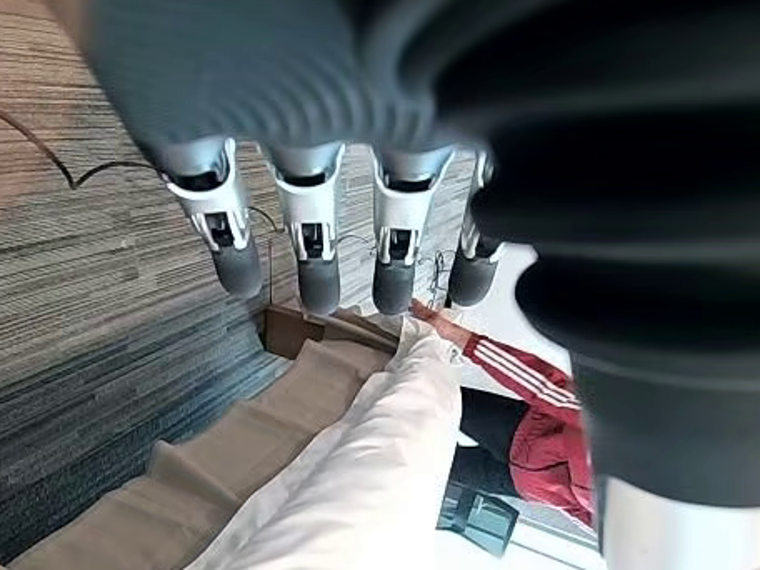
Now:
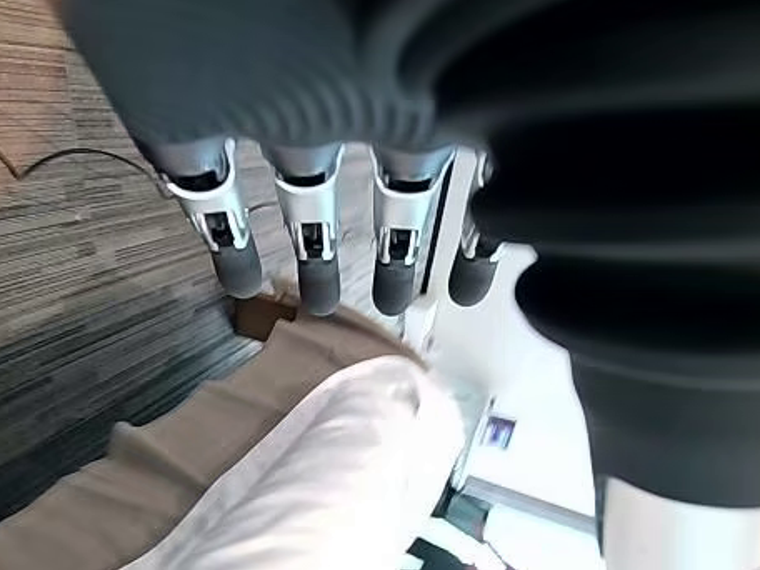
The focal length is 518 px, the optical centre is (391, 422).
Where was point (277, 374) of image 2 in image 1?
[306, 393]
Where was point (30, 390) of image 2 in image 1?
[75, 407]
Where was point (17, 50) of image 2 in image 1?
[73, 93]
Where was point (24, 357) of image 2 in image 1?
[70, 376]
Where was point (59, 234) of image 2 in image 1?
[106, 260]
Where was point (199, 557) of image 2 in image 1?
out of view
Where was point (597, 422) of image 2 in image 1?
on the gripper
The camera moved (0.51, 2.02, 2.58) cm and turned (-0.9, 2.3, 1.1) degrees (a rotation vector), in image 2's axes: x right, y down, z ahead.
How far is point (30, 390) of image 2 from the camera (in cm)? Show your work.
In image 1: (75, 407)
Lens distortion: small
Without the rotation = (75, 407) rotated by (0.9, -2.3, -1.1) degrees = (45, 405)
Disparity in x = 45 - 30 = 15 px
Pixels from centre = 45 - 391 = -346 px
Depth = (focal length * move right - pixels from centre * move ahead) / disparity = (518 * 0.51 - (-346) * 2.58) / 15 = (264.18 - (-892.68)) / 15 = 1156.86 / 15 = 77.1 cm
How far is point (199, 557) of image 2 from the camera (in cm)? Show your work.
In image 1: out of view, so can't triangulate
Depth by eye ~ 52.2 cm
